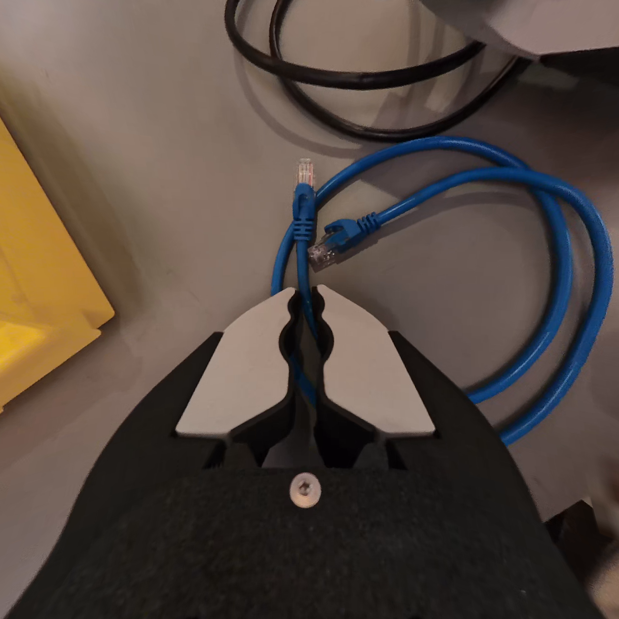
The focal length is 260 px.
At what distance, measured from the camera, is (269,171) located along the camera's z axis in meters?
0.16

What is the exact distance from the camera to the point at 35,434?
154mm

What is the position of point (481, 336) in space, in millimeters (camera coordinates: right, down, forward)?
(90, 14, 135)

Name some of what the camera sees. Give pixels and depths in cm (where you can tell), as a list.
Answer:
- blue ethernet cord (303, 268)
- yellow bin (40, 268): 12.1 cm
- black cable (335, 73)

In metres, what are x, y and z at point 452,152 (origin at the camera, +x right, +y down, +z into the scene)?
(0.081, -0.089, 0.147)

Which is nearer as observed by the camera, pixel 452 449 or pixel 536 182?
pixel 452 449

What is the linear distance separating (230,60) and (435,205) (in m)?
0.16

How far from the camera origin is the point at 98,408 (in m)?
0.15

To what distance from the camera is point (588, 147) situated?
140mm

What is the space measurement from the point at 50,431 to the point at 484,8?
289 millimetres

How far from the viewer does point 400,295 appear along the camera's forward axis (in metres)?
0.14

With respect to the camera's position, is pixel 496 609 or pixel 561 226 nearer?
pixel 496 609

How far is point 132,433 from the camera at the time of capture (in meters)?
0.06

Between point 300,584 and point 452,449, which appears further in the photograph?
point 452,449

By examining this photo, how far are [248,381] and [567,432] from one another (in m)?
0.16

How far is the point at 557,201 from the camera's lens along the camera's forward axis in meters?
0.14

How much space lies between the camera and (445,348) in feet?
0.45

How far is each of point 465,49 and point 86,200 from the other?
0.23 m
